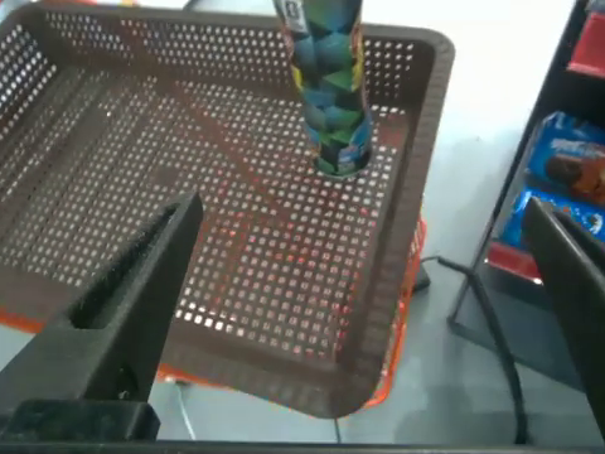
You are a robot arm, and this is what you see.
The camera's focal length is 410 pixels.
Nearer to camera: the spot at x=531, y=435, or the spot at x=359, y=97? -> The spot at x=359, y=97
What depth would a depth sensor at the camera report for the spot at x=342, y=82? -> Approximately 0.306m
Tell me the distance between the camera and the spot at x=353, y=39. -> Approximately 0.283m
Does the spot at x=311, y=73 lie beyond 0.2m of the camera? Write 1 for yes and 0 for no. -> 1
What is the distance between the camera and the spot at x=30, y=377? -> Approximately 0.073m
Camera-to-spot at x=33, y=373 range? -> Approximately 0.073m
